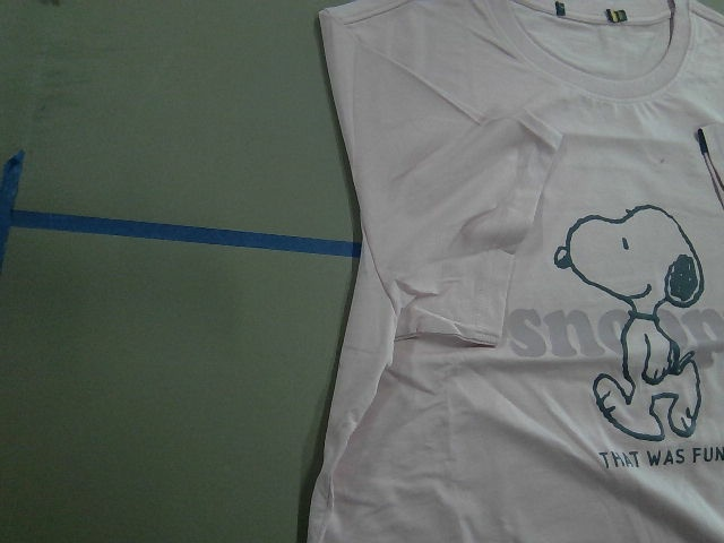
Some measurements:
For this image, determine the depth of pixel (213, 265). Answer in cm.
32.5
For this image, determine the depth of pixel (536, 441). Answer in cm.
34.1
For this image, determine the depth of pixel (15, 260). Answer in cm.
30.3
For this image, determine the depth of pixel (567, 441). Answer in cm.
34.6
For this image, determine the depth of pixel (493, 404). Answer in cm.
34.1
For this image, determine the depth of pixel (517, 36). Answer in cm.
41.0
